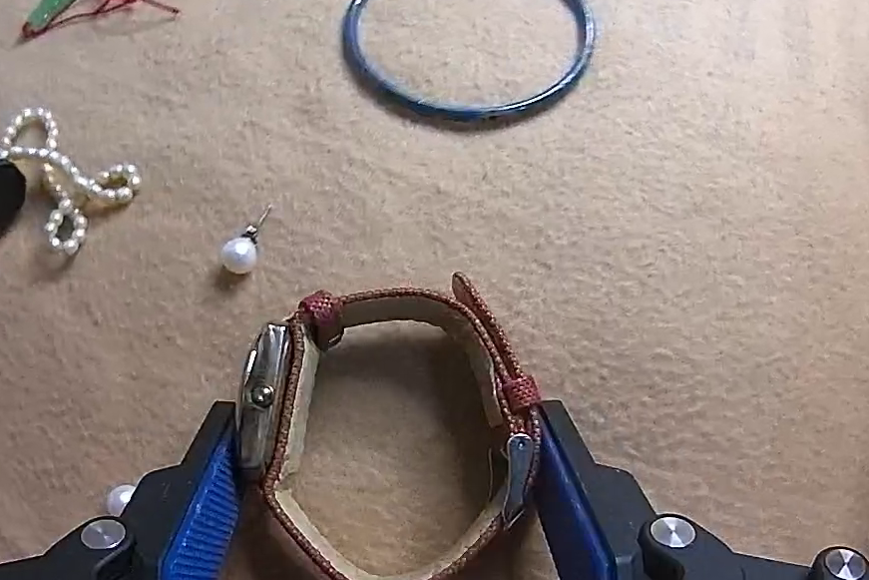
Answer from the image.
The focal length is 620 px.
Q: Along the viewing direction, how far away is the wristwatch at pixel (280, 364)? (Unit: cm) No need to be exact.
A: That's 11cm.
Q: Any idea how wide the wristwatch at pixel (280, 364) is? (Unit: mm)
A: Roughly 54mm.
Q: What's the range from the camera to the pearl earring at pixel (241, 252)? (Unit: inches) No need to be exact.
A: Somewhere near 6in.
